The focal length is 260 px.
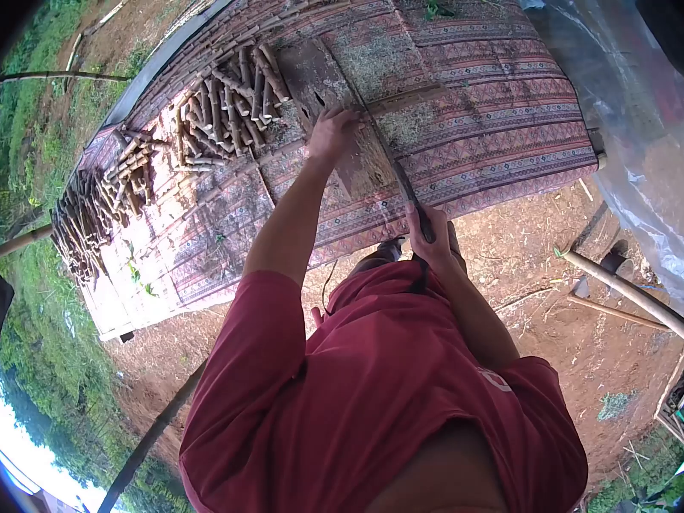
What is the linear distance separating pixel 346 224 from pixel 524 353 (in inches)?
61.47

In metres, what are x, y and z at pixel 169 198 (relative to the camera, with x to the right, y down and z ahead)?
(-0.514, -0.173, 0.646)

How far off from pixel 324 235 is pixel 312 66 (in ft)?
1.34

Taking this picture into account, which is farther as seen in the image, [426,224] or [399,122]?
[399,122]

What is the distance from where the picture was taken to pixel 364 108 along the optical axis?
49.9 centimetres

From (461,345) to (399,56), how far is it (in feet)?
1.96

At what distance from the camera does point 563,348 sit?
49.68 inches

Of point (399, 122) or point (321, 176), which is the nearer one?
point (321, 176)

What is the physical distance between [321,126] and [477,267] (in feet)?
3.90

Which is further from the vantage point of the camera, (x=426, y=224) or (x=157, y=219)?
(x=157, y=219)

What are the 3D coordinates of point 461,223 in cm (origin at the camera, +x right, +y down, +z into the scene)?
(61.5, -17.1, 125.0)

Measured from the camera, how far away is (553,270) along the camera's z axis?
1232mm

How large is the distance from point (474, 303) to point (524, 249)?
3.725 feet

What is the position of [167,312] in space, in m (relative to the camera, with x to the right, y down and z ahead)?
(-0.626, 0.195, 0.773)

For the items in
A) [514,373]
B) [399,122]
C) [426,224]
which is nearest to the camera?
[514,373]

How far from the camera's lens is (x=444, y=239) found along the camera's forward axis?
17.43 inches

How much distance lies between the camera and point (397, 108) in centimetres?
48.9

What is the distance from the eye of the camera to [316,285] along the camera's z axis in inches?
56.84

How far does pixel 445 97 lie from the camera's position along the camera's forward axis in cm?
47.9

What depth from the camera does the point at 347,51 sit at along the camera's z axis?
0.47 m

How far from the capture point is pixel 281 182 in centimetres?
60.3

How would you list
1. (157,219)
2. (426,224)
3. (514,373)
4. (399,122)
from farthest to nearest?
(157,219)
(399,122)
(426,224)
(514,373)

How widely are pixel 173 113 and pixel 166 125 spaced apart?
54 millimetres
